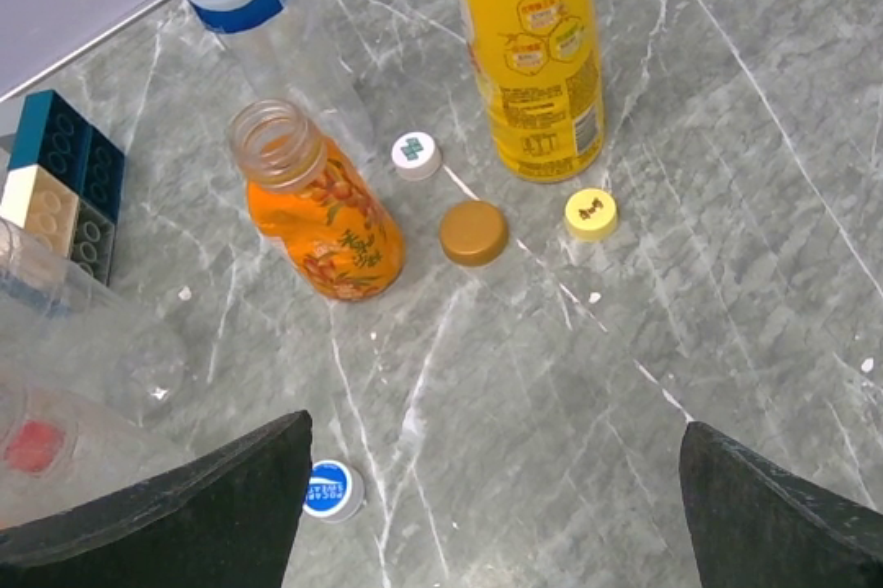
Side to side, the width of the small round yellow screw cap at (591,219) is about 0.028 m.
Going straight from the small round yellow screw cap at (591,219) to the yellow bottle at (528,12) covers 0.116 m.
The distance from the camera to the small round yellow screw cap at (591,219) comes out to 0.365 m.
